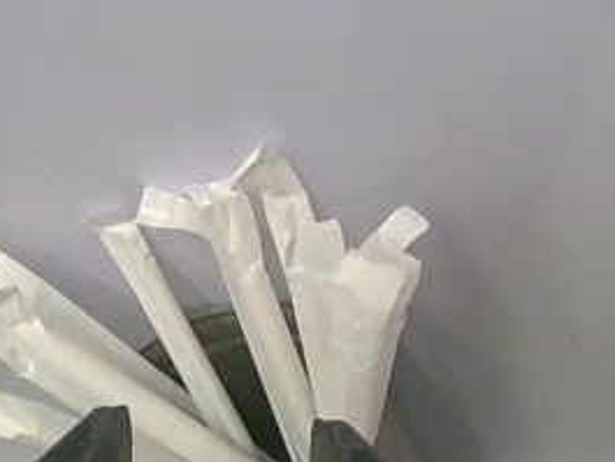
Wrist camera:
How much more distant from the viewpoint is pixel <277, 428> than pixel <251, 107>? around 7.8 centimetres
